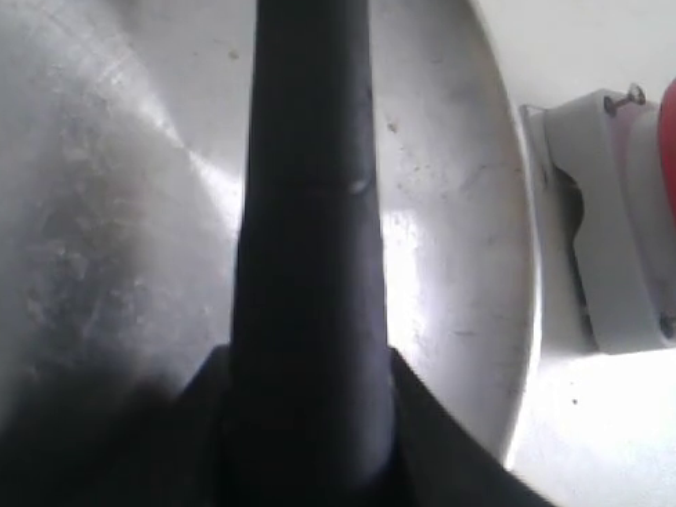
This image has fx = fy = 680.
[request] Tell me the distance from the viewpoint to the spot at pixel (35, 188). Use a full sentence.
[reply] The camera is separated from the spot at pixel (35, 188) by 118 millimetres.
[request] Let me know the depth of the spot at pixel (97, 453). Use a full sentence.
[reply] The spot at pixel (97, 453) has a depth from the camera of 117 millimetres.
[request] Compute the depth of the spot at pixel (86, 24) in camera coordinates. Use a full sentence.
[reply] The camera's distance to the spot at pixel (86, 24) comes out to 129 millimetres.
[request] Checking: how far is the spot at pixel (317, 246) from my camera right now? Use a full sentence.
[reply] Relative to the camera, the spot at pixel (317, 246) sits at a depth of 82 millimetres.
